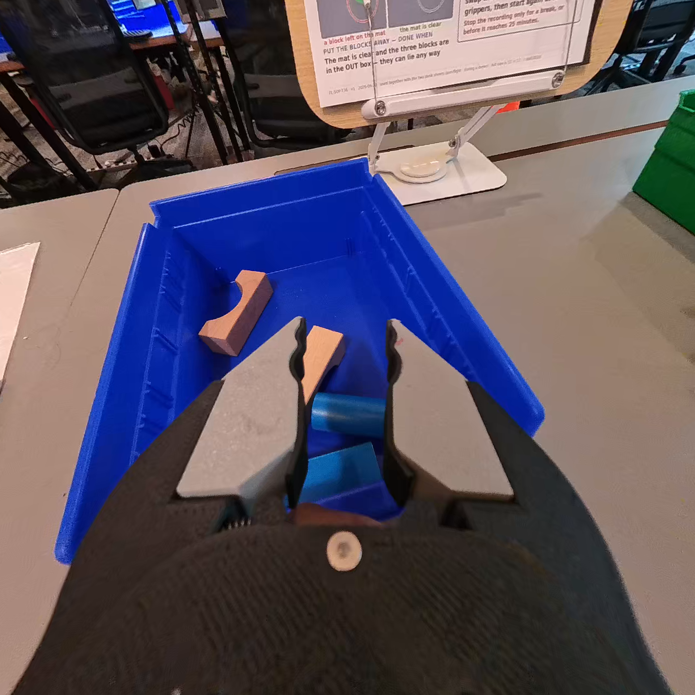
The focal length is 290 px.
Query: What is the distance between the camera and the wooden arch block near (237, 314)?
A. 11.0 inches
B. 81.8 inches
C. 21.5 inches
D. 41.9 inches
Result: A.
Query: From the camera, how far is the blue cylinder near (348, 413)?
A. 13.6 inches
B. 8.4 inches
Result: B.
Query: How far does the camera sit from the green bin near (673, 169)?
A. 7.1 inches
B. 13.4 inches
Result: B.
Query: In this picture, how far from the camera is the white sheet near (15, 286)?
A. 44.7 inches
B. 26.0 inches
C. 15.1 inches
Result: C.
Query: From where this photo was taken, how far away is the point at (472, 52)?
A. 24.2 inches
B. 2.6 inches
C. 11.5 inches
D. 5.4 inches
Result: C.
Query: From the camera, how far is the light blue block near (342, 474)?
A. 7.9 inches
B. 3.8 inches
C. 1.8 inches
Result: A.
